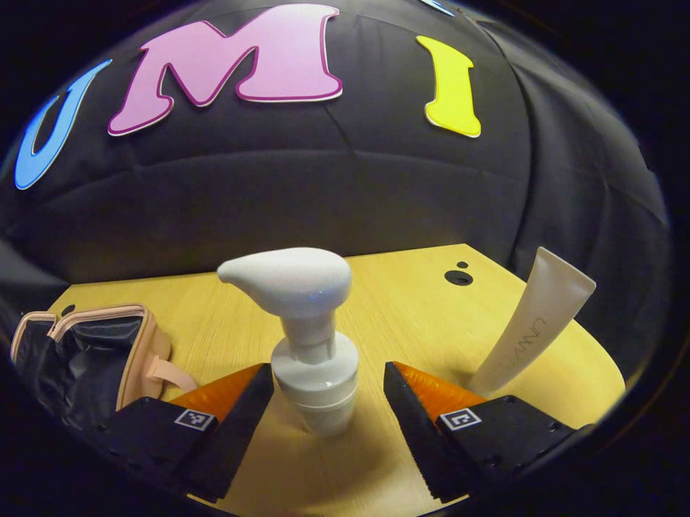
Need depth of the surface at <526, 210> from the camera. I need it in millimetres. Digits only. 525
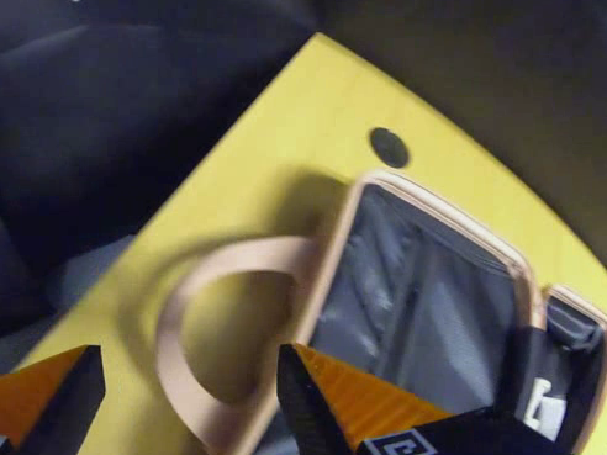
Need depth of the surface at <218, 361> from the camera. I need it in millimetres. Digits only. 243
